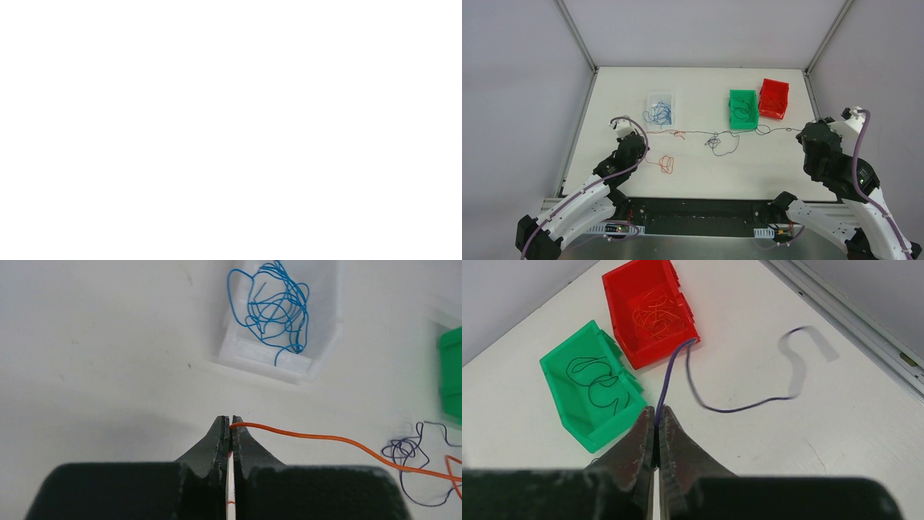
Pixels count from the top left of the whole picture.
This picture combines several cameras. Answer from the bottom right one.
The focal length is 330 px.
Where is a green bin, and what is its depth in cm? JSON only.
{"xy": [588, 388], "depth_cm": 59.8}
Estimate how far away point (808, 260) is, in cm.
54.8
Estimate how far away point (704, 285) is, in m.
0.596
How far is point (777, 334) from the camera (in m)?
0.507
